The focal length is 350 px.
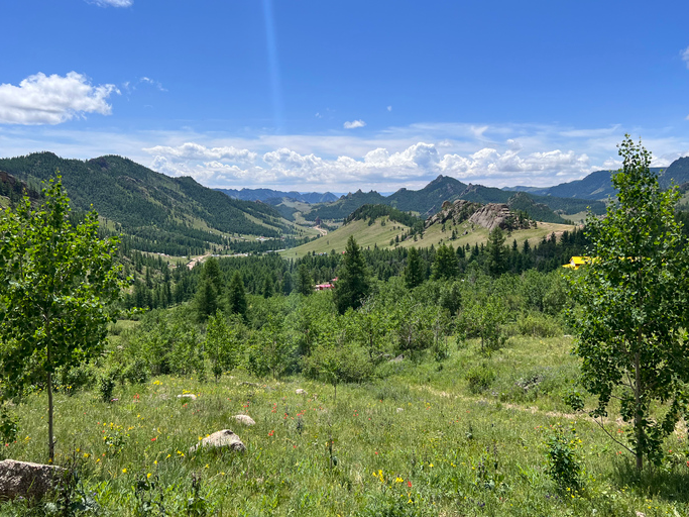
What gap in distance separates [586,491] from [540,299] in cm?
6018

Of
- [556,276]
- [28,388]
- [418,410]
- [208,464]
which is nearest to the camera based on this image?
[28,388]

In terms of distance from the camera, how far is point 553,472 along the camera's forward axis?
844 cm

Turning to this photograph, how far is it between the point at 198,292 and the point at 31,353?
76965mm

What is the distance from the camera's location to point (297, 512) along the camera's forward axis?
286 inches

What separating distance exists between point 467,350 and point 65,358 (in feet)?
120

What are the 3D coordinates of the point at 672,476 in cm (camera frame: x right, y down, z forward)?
(820, 545, 851)

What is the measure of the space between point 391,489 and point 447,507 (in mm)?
1470

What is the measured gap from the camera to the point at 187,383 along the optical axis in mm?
23926

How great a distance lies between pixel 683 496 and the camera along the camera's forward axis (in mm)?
7692

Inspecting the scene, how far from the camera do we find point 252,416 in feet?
49.8

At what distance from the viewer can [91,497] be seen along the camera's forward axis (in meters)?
6.76

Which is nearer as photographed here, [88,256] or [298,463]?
[88,256]

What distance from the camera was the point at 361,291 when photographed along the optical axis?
249ft

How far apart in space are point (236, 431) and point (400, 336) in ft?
98.3

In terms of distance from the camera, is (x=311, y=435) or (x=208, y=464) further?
(x=311, y=435)

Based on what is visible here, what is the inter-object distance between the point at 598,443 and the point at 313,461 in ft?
37.9

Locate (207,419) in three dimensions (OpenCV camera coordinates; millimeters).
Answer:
(-5257, 6213, 13568)

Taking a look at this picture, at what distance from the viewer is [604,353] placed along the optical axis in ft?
28.8

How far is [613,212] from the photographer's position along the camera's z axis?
9.17 metres

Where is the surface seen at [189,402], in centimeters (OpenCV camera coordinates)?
(-708, 661, 1616)

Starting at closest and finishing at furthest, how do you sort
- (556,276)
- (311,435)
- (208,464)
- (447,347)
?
(208,464) → (311,435) → (447,347) → (556,276)

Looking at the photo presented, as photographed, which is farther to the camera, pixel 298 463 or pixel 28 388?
pixel 298 463
